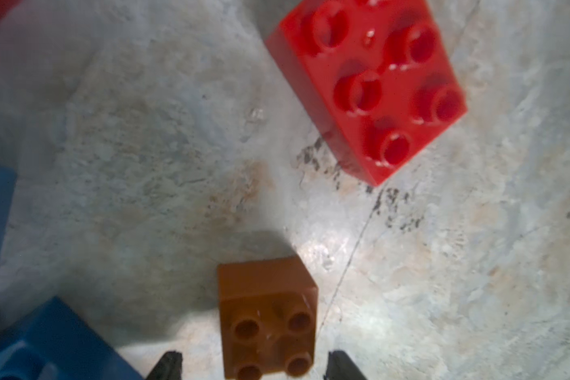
**how wide the little brown brick is?
(1) 30 mm
(2) 8 mm
(3) 16 mm**
(1) 30 mm

